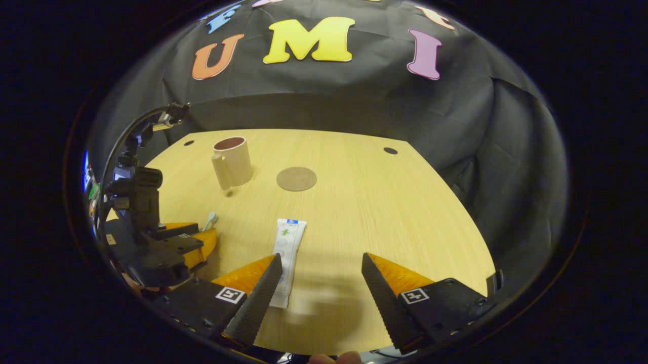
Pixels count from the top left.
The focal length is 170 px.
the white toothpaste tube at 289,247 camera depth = 0.232 m.
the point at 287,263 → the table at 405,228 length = 0.225 m.
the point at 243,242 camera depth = 0.247 m.
